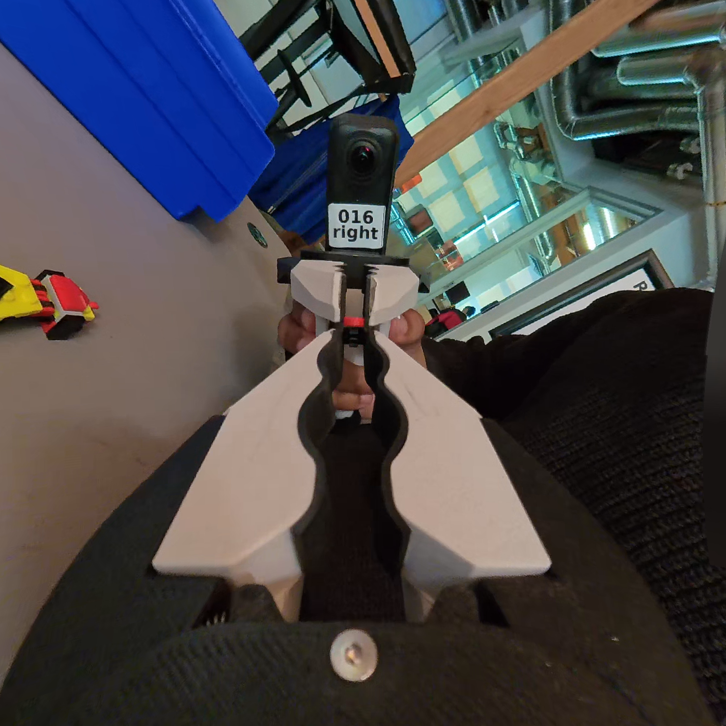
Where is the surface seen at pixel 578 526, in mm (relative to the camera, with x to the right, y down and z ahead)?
(39, 30, 70)

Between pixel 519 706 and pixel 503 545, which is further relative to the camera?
pixel 503 545

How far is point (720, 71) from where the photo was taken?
6.727ft

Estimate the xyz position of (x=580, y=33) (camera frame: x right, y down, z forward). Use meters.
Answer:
(1.212, -1.824, 2.323)

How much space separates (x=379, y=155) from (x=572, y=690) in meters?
0.273

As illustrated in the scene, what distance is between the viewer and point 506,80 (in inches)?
95.27

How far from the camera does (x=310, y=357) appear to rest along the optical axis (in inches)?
4.70

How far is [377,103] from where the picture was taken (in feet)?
5.363

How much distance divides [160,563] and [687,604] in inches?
7.61

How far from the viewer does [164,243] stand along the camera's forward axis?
0.977 feet

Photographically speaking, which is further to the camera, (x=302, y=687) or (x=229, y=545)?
(x=229, y=545)

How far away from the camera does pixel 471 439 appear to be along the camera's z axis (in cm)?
9.0

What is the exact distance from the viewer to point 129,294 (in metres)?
0.236

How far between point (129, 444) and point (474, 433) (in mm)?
162

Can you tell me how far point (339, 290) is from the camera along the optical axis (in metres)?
0.159

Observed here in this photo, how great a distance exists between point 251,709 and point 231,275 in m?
0.365

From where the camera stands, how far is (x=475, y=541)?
0.219 feet

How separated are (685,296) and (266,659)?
1.180ft

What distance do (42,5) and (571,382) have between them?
401 millimetres

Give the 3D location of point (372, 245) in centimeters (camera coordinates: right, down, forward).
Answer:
(0.7, -8.4, 29.3)
